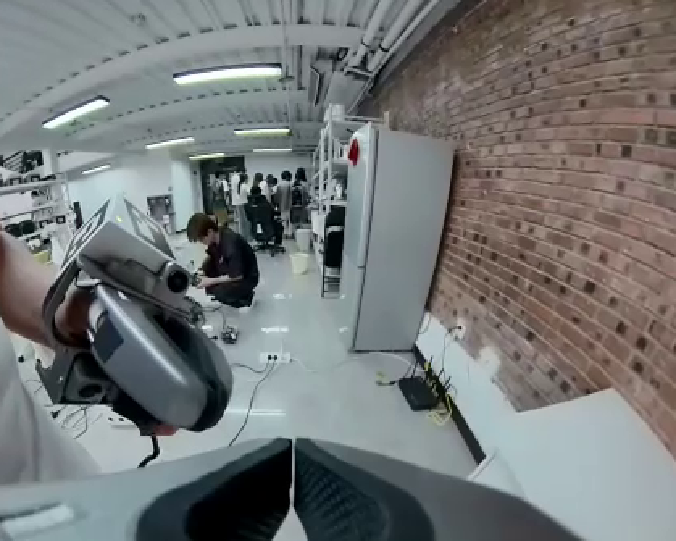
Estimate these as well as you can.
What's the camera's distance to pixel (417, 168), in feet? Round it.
Around 5 ft
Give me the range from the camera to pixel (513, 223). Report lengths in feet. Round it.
Around 4 ft
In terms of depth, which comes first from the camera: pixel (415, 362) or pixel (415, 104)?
Pixel (415, 362)
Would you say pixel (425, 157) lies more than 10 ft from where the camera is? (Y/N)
N
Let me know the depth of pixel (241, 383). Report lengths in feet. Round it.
Around 4 ft
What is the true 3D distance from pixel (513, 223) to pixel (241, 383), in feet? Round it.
Around 6 ft
